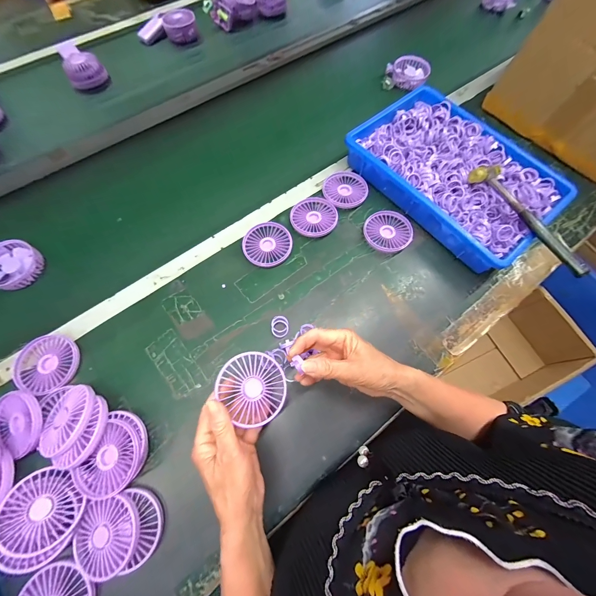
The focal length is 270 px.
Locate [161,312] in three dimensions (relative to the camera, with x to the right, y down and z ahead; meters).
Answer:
(-0.226, 0.025, 0.445)

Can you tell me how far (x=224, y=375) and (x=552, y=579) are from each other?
0.296 m

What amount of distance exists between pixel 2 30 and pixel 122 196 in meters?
0.564

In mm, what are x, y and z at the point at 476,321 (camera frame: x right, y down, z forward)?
(303, 40, 456)

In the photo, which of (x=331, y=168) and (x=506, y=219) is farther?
(x=331, y=168)

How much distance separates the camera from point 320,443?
0.396m

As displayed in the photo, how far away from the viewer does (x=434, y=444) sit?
1.128ft

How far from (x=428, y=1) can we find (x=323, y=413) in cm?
123.0

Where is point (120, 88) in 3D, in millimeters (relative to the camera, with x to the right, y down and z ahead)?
(-474, -557, 717)

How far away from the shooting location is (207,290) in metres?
0.463

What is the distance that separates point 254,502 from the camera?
28.5 centimetres

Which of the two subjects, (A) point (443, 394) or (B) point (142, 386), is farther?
(B) point (142, 386)

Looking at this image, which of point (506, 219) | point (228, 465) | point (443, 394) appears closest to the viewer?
point (228, 465)

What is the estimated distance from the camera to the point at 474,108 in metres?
0.647

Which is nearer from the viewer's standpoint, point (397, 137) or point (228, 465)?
point (228, 465)

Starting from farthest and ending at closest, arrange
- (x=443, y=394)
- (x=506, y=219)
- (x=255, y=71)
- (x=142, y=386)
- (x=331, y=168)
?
(x=255, y=71)
(x=331, y=168)
(x=506, y=219)
(x=142, y=386)
(x=443, y=394)

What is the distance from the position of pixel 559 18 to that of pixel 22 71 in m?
1.188

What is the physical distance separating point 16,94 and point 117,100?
0.222 metres

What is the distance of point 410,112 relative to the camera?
0.545 m

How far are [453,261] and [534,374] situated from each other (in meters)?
0.530

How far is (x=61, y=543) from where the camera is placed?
32.3 centimetres

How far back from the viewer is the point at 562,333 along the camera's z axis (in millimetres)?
723

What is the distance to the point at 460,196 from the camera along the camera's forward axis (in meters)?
0.481
